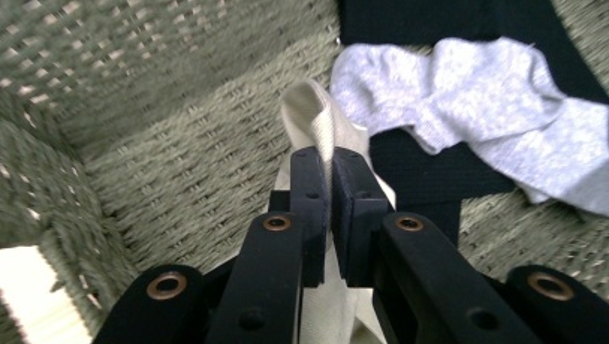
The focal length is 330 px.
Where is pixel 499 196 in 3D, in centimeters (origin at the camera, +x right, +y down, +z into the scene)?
(12.9, 1.6, 21.6)

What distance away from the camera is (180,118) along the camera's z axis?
209mm

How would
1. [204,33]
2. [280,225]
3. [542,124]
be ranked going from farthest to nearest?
[204,33]
[542,124]
[280,225]

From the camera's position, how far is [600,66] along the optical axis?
0.234 meters

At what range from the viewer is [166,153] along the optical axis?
0.206 m

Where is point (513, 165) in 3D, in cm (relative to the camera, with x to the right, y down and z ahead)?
(12.8, -0.4, 19.7)

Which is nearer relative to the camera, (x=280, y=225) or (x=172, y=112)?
(x=280, y=225)

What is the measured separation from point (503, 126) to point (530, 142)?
20mm

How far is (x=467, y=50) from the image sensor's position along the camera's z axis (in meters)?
0.217

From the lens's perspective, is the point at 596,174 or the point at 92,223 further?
the point at 596,174

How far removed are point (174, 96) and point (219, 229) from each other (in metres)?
0.091

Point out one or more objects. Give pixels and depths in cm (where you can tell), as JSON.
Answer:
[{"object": "black garment", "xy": [425, 165], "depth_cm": 19.9}, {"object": "grey sock", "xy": [479, 114], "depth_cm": 19.1}, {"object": "cream cloth", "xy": [314, 123]}]

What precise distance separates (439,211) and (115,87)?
0.220 metres

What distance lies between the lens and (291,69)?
0.721 ft

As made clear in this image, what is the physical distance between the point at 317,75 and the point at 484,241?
6.08 inches

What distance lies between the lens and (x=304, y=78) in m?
0.219

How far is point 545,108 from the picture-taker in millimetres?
201

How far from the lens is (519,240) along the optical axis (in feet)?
0.693
